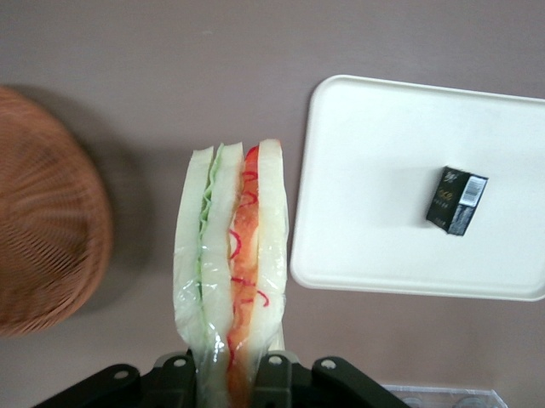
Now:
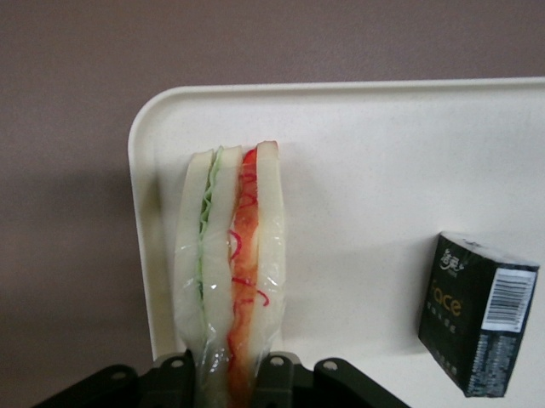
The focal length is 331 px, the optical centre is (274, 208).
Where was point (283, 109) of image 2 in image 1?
[384, 92]
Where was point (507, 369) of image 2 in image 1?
[466, 222]
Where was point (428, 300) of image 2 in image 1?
[435, 198]
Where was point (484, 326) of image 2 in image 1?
[460, 202]
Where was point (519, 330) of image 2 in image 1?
[474, 205]
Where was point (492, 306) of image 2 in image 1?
[465, 193]
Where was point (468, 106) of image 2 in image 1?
[472, 104]
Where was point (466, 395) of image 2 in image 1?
[447, 233]
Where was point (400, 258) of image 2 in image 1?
[424, 176]
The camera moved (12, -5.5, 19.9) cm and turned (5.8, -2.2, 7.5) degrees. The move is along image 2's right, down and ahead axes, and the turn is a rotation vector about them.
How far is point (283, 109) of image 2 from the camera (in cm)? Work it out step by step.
Match in image 1: (384, 92)
Lens distortion: small
Corrected for the turn = (384, 92) rotated by (-5.8, 2.2, -7.5) degrees = (381, 113)
Shift in x = 381 - 283 = 98 px
Pixels from centre = 381 - 274 = 107 px
Depth = (focal length * move right - pixels from centre * move ahead) / shift = (331 * 12 - 107 * 19.9) / 98 = (3972 - 2129.3) / 98 = 1842.7 / 98 = 18.8 cm
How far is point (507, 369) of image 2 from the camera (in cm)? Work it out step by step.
Match in image 1: (466, 222)
Lens distortion: small
Corrected for the turn = (466, 222) rotated by (-5.8, 2.2, -7.5) degrees = (487, 230)
Shift in y = 230 - 369 = -139 px
Pixels from centre = 230 - 208 = 22 px
Depth = (focal length * move down - pixels from centre * move ahead) / shift = (331 * (-5.5) - 22 * 19.9) / (-139) = (-1820.5 - 437.8) / (-139) = -2258.3 / (-139) = 16.2 cm
